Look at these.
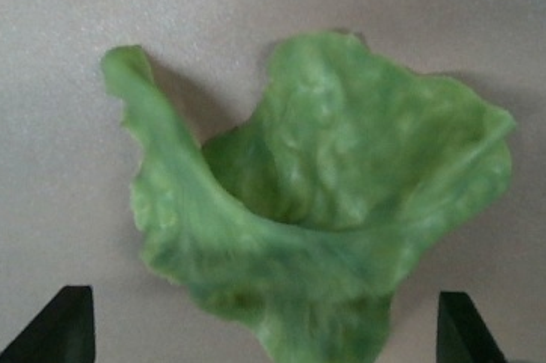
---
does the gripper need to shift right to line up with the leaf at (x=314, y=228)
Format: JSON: {"value": true}
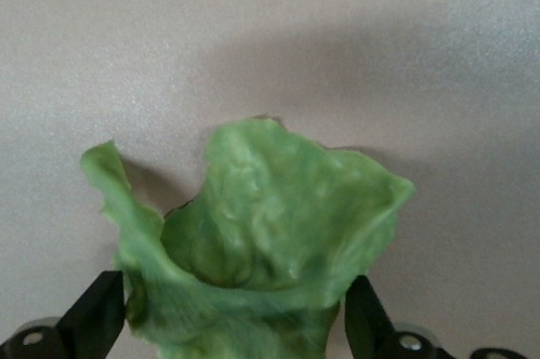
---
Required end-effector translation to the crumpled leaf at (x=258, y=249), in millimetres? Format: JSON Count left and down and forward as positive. {"left_mm": -9, "down_mm": -27, "forward_mm": -21}
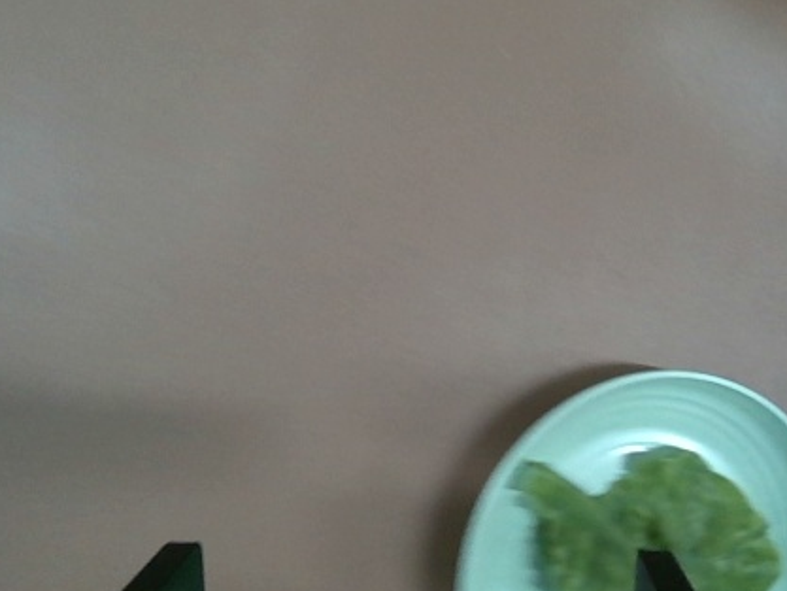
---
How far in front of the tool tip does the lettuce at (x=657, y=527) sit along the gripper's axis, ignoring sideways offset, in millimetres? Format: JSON {"value_mm": 177}
